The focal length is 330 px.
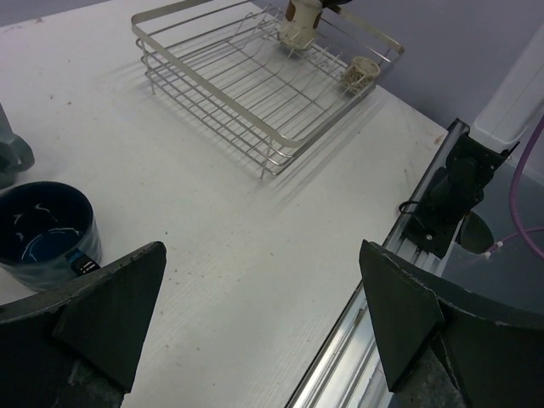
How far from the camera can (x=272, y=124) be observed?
57.6 cm

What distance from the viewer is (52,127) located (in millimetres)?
457

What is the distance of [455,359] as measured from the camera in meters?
0.082

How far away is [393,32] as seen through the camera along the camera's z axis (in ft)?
2.350

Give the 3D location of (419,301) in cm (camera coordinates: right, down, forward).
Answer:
(4.2, 2.8, 9.8)

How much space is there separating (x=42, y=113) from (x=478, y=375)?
0.571 meters

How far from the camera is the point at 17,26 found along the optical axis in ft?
1.788

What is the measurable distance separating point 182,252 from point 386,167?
390mm

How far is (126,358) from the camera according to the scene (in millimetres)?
115

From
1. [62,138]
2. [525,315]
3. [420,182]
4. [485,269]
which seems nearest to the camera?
[525,315]

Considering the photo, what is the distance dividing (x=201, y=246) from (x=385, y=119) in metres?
0.474

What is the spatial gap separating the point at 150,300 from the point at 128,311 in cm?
2.0

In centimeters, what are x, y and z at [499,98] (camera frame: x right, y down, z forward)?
(27.2, -13.3, 40.1)

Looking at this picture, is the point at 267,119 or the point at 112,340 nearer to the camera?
the point at 112,340

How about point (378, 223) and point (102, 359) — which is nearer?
point (102, 359)

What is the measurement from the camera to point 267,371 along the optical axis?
0.359 m

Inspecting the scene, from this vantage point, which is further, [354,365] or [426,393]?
[354,365]

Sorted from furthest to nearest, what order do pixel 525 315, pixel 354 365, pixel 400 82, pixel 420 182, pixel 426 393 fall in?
1. pixel 400 82
2. pixel 420 182
3. pixel 354 365
4. pixel 426 393
5. pixel 525 315

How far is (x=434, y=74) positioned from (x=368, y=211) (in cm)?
40.4

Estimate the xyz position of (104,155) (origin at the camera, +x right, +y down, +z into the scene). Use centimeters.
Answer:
(-23.9, -7.0, 45.3)

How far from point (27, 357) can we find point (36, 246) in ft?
1.141

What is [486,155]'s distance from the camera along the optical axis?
1.420 ft

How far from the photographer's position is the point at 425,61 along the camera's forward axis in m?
0.713
